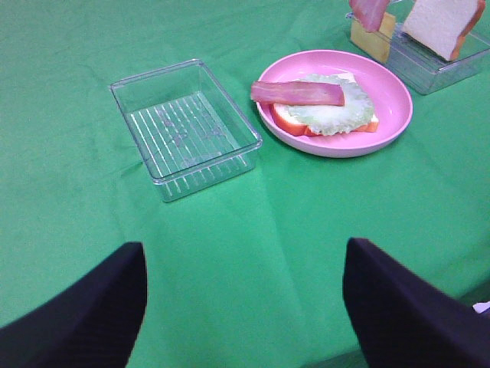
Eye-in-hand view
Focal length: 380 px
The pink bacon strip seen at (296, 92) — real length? Around 12.3 cm long.
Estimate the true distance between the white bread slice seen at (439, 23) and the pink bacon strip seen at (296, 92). That's roughly 28.8 cm.
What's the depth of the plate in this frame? I'd estimate 53.8 cm.
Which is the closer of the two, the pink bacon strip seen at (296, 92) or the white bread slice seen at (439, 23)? The pink bacon strip is closer to the camera.
